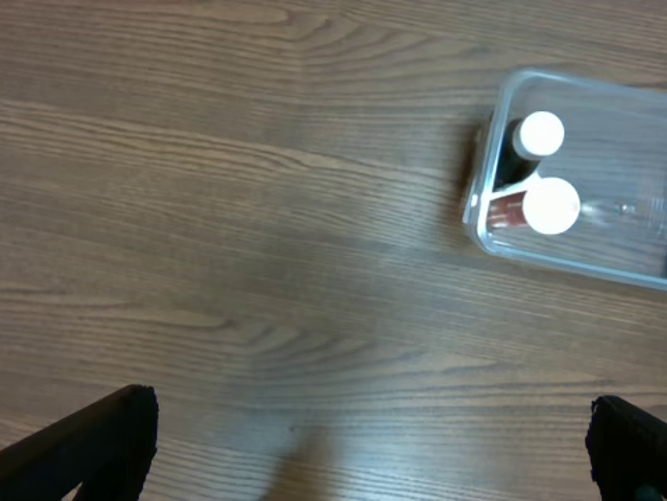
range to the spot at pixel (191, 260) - 0.42 m.
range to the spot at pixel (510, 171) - 0.33 m.
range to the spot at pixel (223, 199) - 0.42 m.
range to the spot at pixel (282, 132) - 0.42 m.
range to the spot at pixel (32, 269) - 0.43 m.
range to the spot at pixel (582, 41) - 0.40 m.
